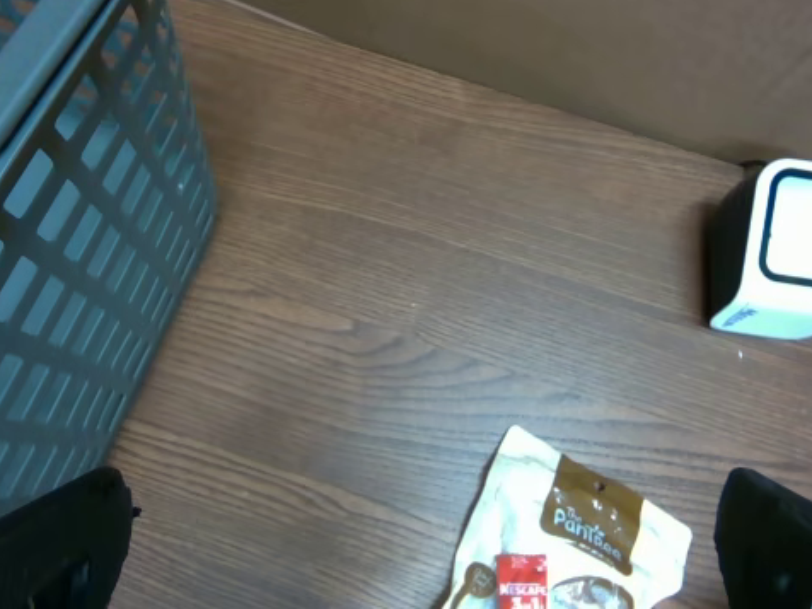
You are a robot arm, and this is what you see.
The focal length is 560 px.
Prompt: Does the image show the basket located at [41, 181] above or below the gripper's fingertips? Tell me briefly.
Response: In the image, the basket located at [41, 181] is above the gripper's fingertips.

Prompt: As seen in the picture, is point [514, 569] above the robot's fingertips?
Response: No.

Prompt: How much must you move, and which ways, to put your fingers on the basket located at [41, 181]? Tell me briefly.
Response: I'd say 14 cm to the left, 2 cm up and 14 cm forward.

